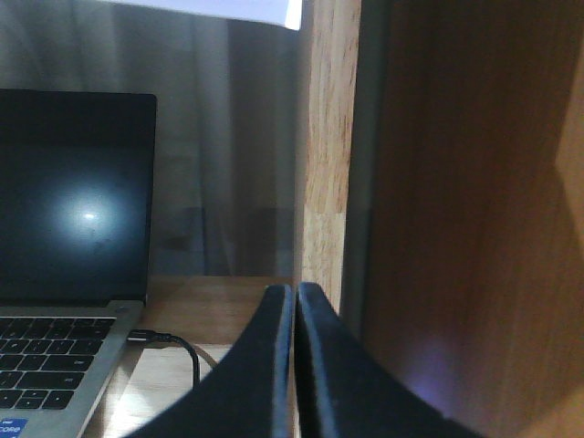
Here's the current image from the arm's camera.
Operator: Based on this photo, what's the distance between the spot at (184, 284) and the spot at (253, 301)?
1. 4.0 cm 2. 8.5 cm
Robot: 2.
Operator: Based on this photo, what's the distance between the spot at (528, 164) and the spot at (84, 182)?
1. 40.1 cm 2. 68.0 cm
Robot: 1.
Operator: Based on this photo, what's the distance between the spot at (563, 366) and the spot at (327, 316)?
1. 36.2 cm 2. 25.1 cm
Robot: 2.
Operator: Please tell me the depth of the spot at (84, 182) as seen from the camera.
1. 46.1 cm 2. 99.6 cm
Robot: 1.
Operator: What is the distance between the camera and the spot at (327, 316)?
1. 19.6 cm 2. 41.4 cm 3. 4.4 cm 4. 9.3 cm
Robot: 4.
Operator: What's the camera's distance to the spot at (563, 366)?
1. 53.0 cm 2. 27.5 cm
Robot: 2.
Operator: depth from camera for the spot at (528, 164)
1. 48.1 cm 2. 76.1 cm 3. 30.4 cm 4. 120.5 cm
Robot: 3.
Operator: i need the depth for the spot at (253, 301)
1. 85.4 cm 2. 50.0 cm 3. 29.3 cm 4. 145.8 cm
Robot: 2.
